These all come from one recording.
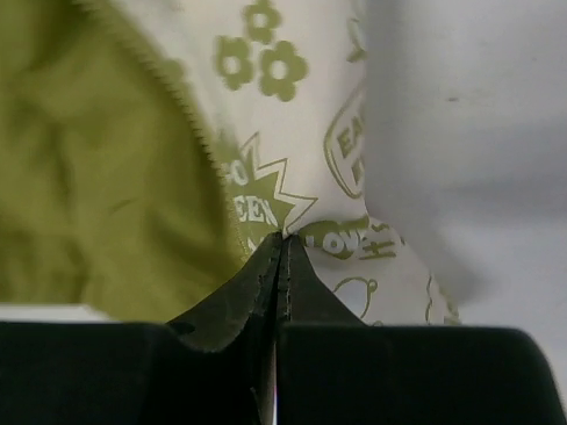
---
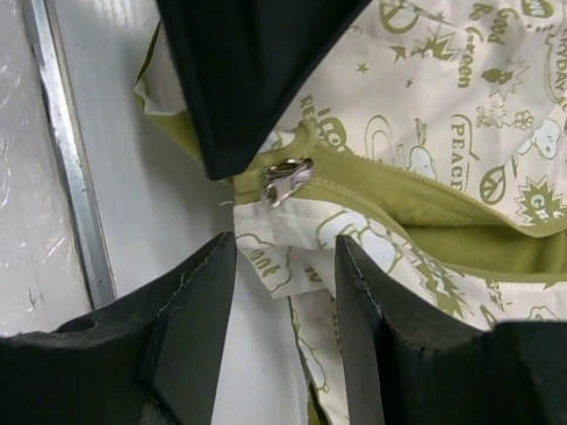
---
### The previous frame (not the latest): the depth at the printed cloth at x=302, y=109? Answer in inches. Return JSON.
{"estimate_in": 5.5}

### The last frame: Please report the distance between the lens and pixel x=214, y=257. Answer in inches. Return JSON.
{"estimate_in": 4.7}

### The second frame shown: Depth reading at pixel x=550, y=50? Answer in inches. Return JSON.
{"estimate_in": 11.6}

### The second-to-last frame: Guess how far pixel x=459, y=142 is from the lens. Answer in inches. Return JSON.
{"estimate_in": 6.4}

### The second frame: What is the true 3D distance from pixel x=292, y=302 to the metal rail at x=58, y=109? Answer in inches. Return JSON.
{"estimate_in": 5.6}

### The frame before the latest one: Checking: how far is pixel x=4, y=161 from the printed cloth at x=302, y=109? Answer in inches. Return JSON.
{"estimate_in": 5.5}

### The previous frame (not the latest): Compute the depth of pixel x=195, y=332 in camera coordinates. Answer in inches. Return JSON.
{"estimate_in": 2.9}

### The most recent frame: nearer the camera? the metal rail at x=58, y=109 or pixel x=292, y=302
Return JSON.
{"estimate": "metal rail at x=58, y=109"}

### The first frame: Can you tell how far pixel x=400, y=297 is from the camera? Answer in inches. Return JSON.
{"estimate_in": 6.4}

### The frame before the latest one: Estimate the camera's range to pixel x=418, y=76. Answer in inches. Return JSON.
{"estimate_in": 6.1}

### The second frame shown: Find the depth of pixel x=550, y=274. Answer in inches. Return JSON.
{"estimate_in": 12.7}

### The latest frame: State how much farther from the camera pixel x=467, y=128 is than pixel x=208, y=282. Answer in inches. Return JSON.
{"estimate_in": 7.7}

